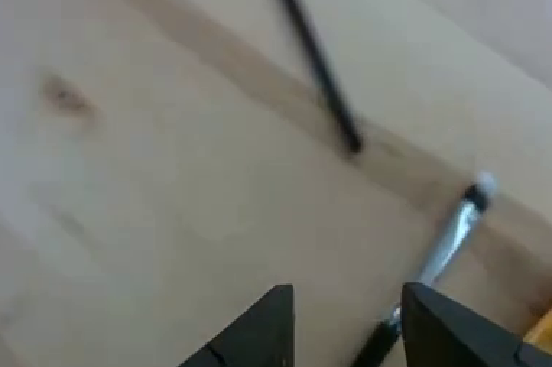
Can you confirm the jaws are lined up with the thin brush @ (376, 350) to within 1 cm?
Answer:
No
